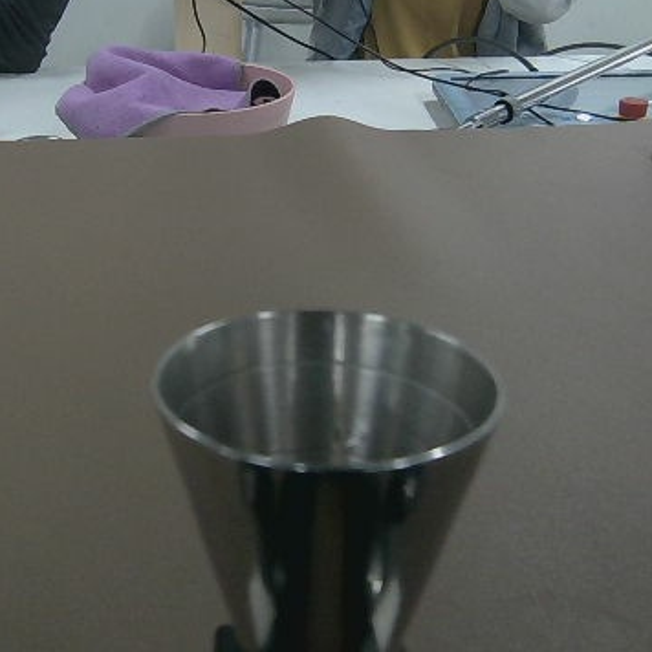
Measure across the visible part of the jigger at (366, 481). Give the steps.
Physical size ≈ 4.9 cm
Edge pixels: (184, 481), (467, 481)
Size in the image = 467 − 184 = 283 px
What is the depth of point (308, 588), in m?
0.144
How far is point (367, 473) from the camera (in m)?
0.133
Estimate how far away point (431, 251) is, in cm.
43.4
